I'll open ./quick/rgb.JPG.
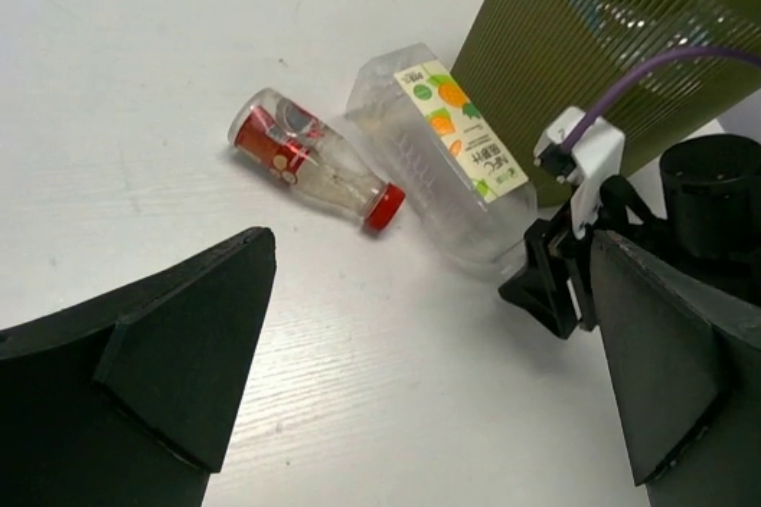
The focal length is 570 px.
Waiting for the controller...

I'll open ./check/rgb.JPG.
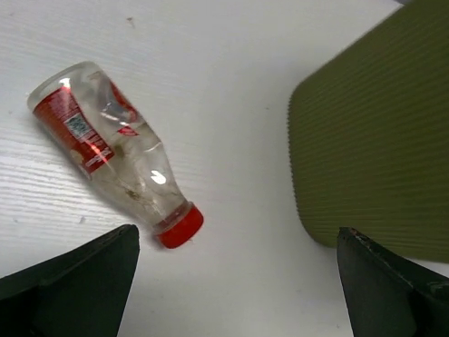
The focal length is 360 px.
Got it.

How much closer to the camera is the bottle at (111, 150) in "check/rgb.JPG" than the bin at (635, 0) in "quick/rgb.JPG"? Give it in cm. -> 13.7 cm
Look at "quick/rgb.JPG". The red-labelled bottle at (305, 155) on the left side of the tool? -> yes
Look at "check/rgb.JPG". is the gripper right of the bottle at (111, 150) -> yes
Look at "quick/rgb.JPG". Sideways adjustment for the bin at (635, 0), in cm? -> right by 13.0 cm
